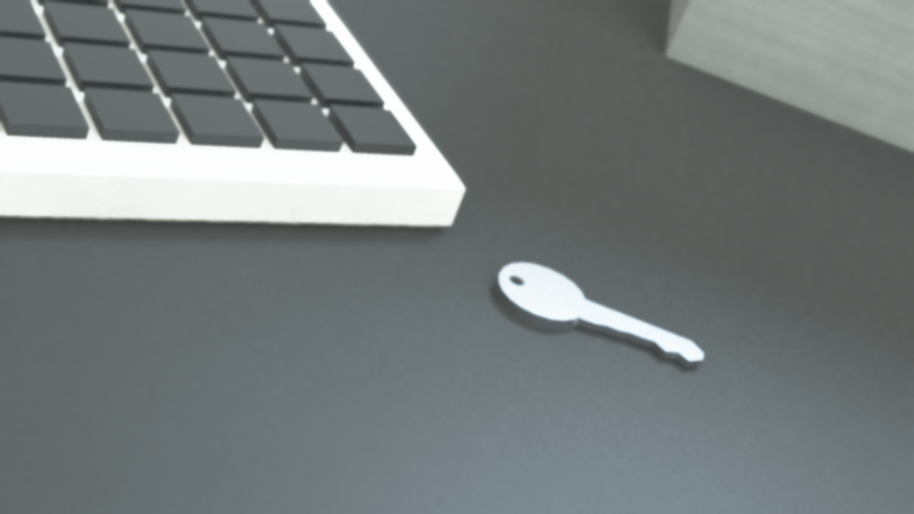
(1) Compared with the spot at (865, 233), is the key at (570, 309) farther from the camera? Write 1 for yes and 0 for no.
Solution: 0
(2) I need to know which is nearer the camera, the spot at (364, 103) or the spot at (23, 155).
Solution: The spot at (23, 155)
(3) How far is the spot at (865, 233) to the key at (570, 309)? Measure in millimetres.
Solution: Approximately 132 millimeters
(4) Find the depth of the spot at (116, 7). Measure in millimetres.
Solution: Approximately 347 millimeters
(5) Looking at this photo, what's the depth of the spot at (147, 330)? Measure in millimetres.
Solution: Approximately 274 millimeters
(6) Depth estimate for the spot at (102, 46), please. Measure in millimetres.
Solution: Approximately 323 millimeters
